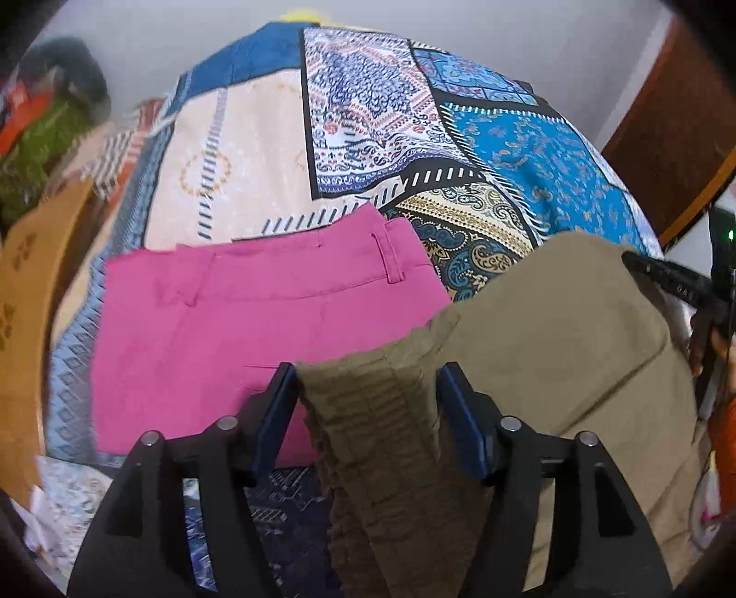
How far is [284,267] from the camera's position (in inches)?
7.92

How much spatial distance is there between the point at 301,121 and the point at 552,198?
255 mm

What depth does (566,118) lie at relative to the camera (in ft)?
4.07

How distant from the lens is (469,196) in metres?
0.20

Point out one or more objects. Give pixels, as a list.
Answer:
- cardboard box [27,322]

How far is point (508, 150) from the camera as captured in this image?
26.3 centimetres

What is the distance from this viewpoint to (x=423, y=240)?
192 millimetres

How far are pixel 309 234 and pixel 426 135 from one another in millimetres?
173

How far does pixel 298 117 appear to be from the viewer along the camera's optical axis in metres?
0.25

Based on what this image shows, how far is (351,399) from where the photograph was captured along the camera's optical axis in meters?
0.11

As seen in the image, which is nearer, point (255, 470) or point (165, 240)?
point (255, 470)

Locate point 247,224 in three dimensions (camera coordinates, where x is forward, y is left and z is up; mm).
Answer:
(222, 105, 62)

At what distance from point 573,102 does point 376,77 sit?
181.3 cm

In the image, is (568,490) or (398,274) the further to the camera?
(398,274)

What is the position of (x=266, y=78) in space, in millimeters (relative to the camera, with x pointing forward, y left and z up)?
(246, 123, 259)

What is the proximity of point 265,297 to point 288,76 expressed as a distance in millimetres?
269

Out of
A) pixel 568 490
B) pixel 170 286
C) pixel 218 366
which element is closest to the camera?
pixel 568 490

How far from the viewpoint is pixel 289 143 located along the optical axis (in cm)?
24.2
